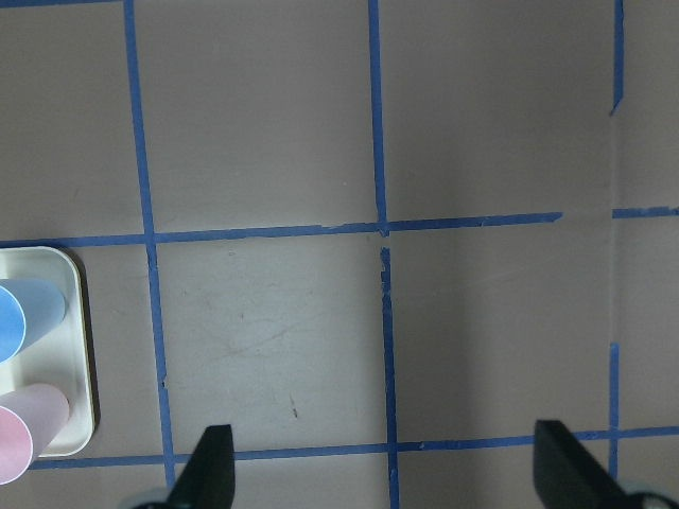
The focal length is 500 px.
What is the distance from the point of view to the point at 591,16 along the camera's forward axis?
47.9 cm

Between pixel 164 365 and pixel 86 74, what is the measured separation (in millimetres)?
299

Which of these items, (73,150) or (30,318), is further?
(73,150)

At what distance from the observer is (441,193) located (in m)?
0.500

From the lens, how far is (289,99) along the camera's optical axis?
19.06 inches

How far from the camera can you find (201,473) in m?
0.119

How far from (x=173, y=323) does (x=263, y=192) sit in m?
0.166

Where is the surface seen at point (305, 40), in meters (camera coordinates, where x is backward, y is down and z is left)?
(-0.477, -0.206, 0.041)

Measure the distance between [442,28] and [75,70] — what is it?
0.356 meters

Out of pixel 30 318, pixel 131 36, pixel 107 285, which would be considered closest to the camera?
pixel 30 318

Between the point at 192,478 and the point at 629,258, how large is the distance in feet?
1.698

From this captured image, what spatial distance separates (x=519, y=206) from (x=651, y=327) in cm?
19.6

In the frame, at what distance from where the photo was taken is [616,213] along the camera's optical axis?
0.507 m

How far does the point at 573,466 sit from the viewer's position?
11.2 cm

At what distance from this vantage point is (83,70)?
476 mm

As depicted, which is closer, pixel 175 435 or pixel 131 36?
pixel 131 36

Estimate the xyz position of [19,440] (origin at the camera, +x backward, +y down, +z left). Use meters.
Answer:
(-0.446, 0.168, 0.297)

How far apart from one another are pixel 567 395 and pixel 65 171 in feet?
1.860

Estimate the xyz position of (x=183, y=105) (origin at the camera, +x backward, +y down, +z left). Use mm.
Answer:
(-483, -145, 161)

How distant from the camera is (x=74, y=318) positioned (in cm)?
50.4

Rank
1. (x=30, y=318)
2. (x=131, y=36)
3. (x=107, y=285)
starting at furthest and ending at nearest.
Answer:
(x=107, y=285)
(x=131, y=36)
(x=30, y=318)

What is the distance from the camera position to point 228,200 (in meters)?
0.496
